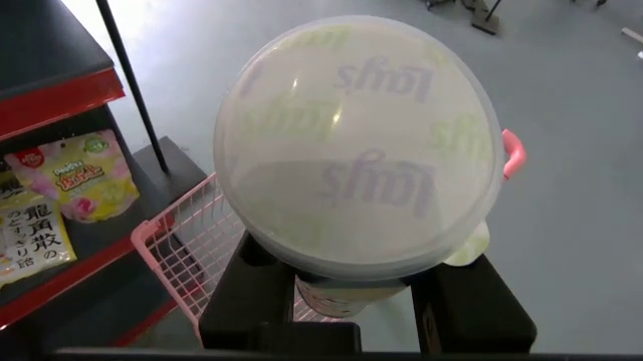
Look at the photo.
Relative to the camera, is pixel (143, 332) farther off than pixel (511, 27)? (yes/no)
no
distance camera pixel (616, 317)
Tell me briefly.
About 145 cm.
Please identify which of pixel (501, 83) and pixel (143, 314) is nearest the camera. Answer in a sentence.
Pixel (143, 314) is closer to the camera.
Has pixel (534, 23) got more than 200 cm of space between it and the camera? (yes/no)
yes
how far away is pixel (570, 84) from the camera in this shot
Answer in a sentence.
Its depth is about 238 cm.
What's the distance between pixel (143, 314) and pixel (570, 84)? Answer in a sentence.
It comes to 295 cm.
